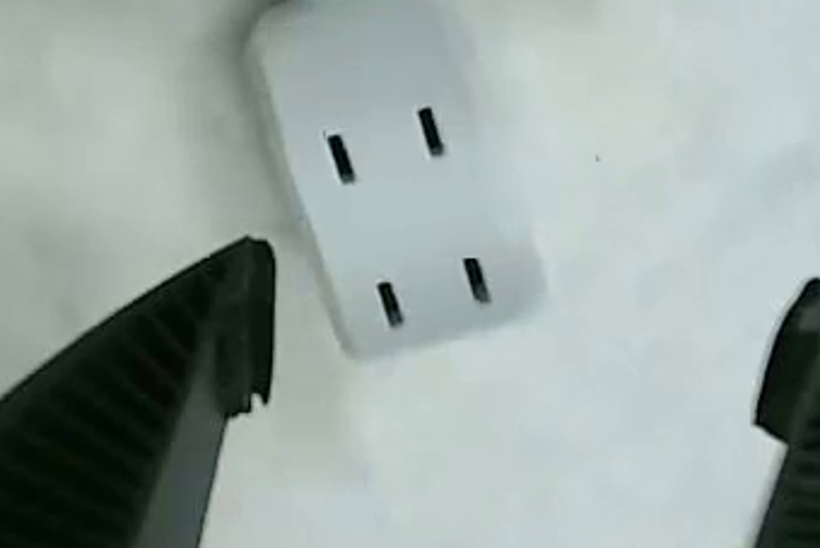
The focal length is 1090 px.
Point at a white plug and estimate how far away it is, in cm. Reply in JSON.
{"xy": [387, 148], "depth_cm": 15.4}
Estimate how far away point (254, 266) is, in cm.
12.9
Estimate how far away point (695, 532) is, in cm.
18.6
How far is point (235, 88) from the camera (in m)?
0.161
